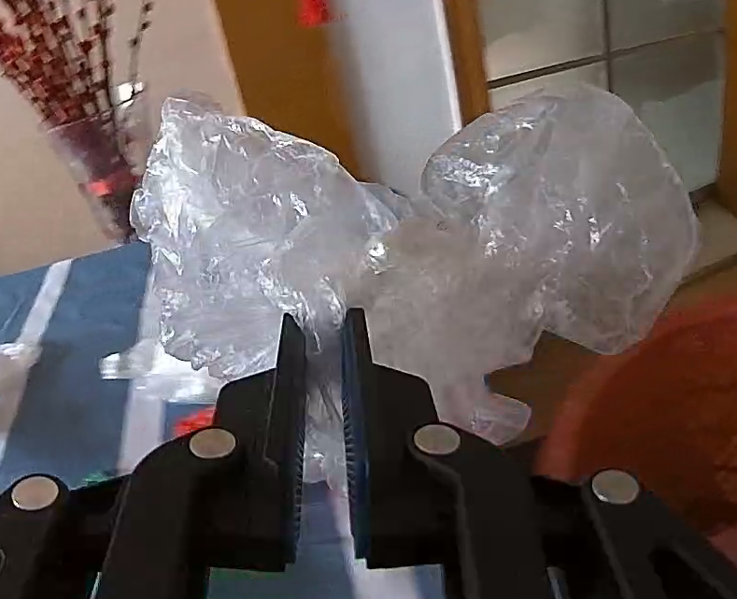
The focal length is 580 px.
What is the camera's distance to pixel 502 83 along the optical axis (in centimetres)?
125.4

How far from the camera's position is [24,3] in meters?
0.419

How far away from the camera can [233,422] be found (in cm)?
8.7

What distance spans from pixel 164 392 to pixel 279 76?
0.617 metres

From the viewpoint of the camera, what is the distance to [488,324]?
150mm

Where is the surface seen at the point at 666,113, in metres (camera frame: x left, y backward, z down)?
(-0.848, -1.405, -0.478)

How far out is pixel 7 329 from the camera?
474 millimetres

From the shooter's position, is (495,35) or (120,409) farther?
(495,35)

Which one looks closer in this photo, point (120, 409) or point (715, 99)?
point (120, 409)

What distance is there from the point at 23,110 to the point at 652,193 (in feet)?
3.126

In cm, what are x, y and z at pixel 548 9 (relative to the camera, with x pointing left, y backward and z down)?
(-43.3, -117.0, -64.9)

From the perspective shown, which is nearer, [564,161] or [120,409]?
[564,161]

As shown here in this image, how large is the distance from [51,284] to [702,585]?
59.5 cm

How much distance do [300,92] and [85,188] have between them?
40.9cm

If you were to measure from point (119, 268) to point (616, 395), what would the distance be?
45.2 cm

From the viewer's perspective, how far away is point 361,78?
2.928 ft

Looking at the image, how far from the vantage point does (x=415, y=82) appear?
91.7 centimetres

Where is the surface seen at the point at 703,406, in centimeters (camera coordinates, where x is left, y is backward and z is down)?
(-26.1, -39.4, 9.5)

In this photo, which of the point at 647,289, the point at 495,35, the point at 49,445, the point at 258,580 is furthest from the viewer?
the point at 495,35

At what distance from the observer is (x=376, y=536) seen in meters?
0.070

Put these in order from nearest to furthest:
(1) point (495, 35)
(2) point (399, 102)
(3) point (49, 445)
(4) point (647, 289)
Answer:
(4) point (647, 289), (3) point (49, 445), (2) point (399, 102), (1) point (495, 35)

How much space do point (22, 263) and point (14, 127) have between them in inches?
10.86

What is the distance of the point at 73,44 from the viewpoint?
47.8 centimetres
